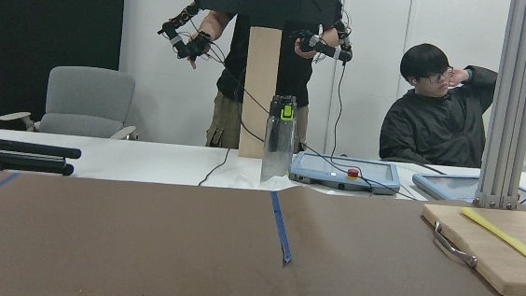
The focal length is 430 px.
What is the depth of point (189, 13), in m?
1.333
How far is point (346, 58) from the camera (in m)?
1.405
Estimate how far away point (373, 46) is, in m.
2.689
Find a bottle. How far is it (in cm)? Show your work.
Position in the image: (281, 128)
Edge pixels: (264, 137), (294, 140)
Size in pixels = √((294 − 264)² + (140 − 137)²) = 30 px
Physical size ≈ 6.8 cm
Distance = focal length × physical size / size in pixels = 430 × 6.8 / 30 = 97.5 cm
